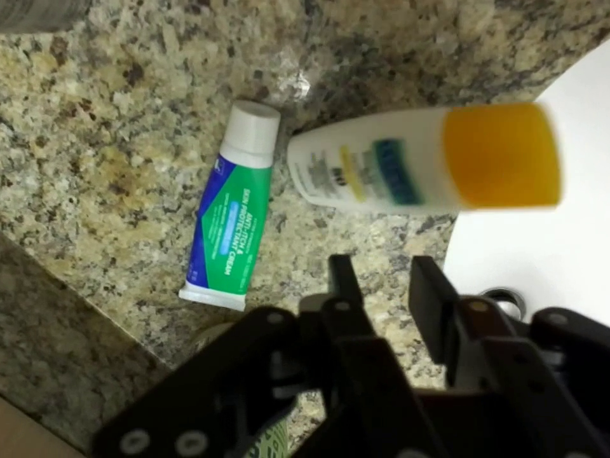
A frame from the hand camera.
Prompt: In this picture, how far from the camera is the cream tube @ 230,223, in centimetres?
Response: 24.2cm

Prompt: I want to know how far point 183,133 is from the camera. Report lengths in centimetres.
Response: 23.8cm

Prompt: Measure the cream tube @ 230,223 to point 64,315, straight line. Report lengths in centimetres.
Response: 11.4cm

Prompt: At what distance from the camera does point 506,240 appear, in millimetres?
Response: 254mm

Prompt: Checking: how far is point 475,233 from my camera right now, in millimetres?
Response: 254mm

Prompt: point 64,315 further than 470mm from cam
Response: No

